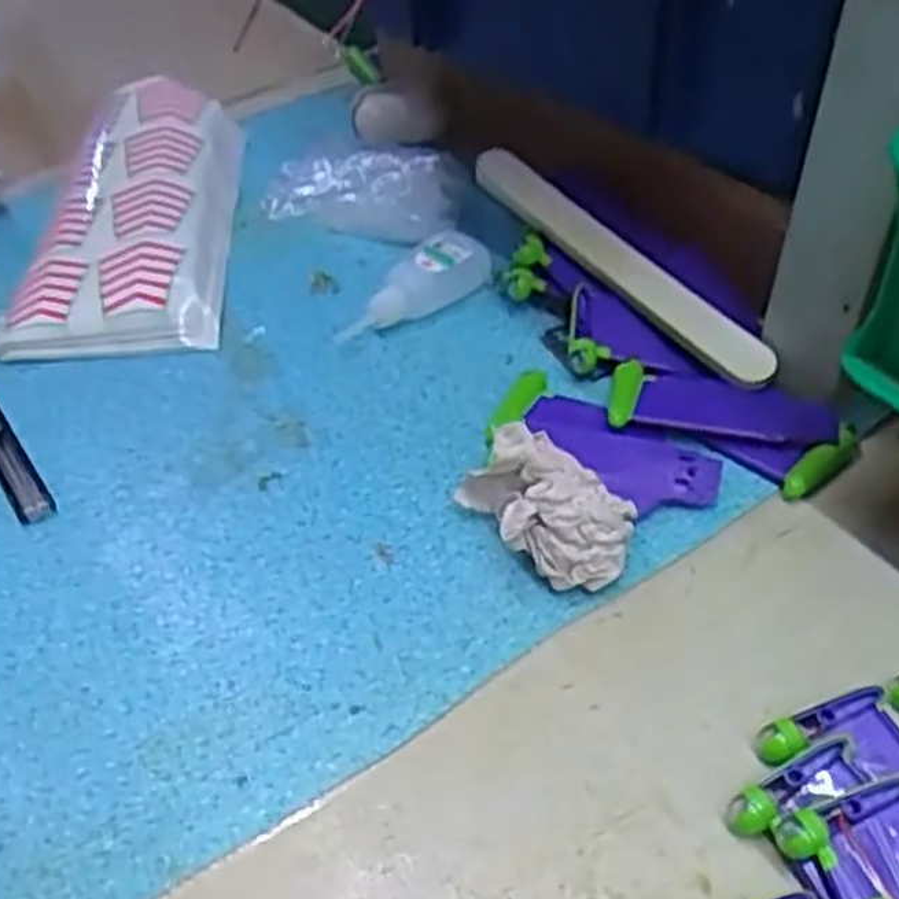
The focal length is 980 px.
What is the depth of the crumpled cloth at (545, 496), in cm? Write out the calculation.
Edges: (487, 458), (623, 570)
Physical span ≈ 6.5 cm
Span in the image = √((623 − 487)² + (570 − 458)²) = 176 px
Distance from the camera = focal length × physical span ÷ span in the image = 980 × 6.5 ÷ 176 = 36.2 cm
